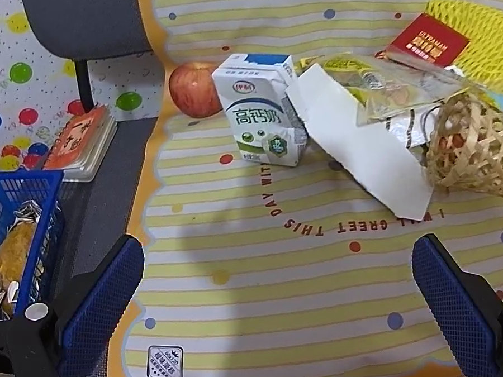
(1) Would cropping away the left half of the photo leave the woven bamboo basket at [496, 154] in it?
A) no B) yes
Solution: B
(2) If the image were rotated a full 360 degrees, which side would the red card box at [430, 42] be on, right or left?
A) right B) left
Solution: A
